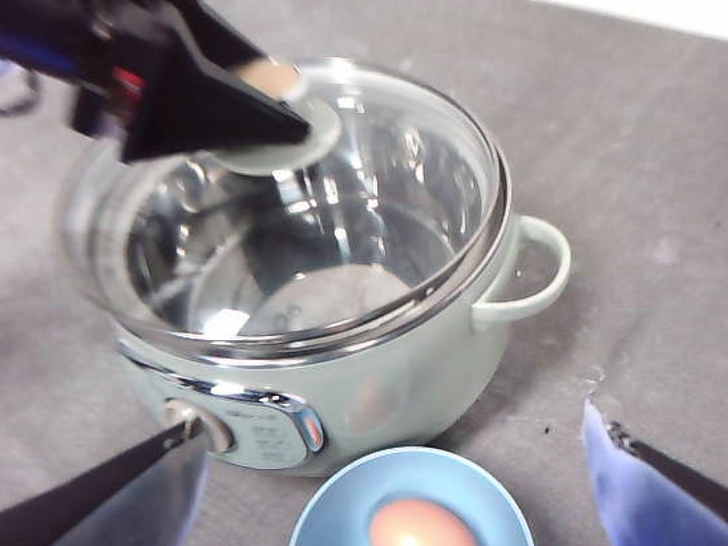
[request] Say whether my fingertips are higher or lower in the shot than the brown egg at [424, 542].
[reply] Higher.
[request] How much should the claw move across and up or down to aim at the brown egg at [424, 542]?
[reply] Right 1.3 centimetres; down 15.0 centimetres.
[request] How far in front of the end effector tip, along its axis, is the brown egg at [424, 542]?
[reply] 14.4 centimetres.
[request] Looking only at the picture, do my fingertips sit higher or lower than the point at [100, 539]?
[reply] Higher.
